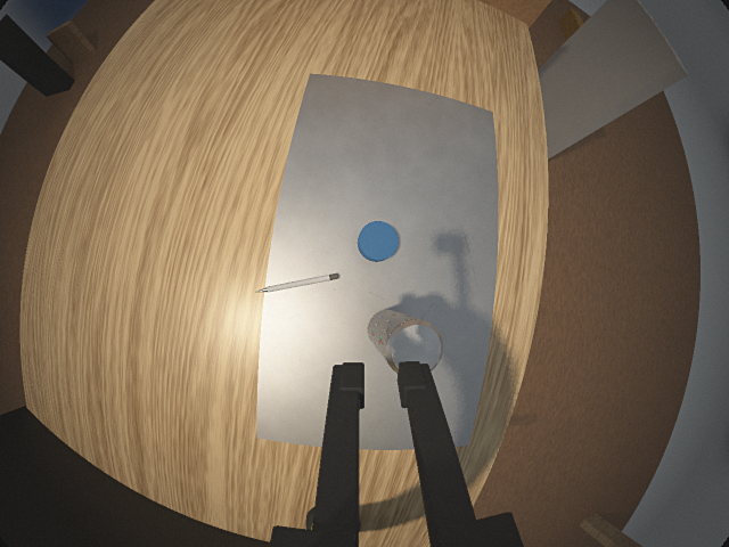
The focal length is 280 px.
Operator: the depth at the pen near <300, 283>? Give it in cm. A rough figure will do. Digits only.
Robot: 35
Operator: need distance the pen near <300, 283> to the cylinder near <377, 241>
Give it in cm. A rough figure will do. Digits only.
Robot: 11
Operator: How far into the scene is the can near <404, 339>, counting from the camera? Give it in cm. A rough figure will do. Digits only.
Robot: 23
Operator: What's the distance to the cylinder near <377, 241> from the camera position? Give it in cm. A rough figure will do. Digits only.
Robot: 35
